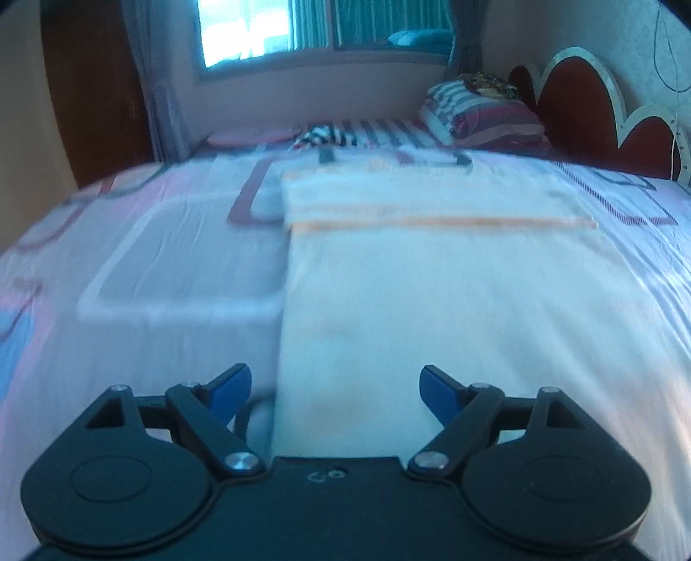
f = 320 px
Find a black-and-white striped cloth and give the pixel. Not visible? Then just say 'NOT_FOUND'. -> column 323, row 135
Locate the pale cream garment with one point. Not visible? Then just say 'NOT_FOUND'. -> column 410, row 280
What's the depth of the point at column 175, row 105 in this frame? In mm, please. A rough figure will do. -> approximately 1554 millimetres
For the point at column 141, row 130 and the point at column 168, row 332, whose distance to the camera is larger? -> the point at column 141, row 130
